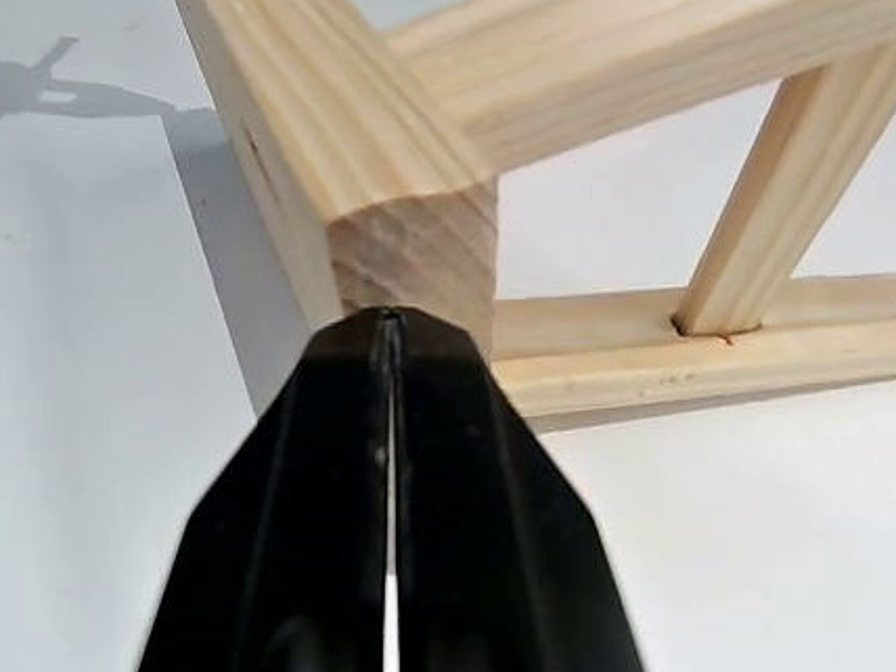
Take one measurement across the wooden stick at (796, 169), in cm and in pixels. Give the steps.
Real size ≈ 2.7 cm
Opposite edges: (756, 144), (837, 196)
Apparent size = √((837 − 756)² + (196 − 144)²) = 96 px
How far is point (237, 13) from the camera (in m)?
0.130
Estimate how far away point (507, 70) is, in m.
0.117
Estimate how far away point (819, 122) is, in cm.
15.0
